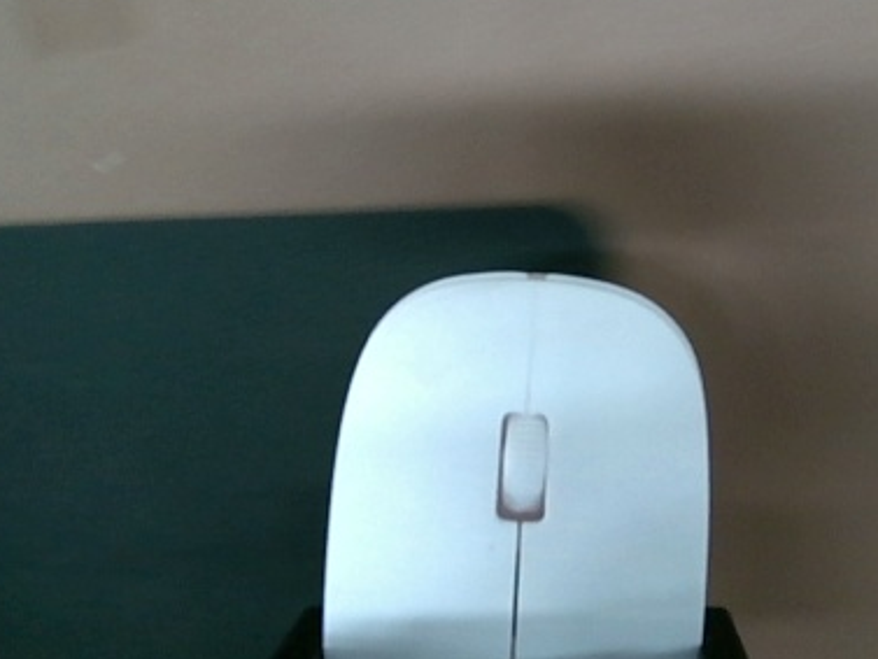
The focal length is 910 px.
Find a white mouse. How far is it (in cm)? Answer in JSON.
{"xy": [520, 534], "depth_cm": 14.0}
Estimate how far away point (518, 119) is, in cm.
18.0
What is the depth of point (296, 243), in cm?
19.1
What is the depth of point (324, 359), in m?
0.198
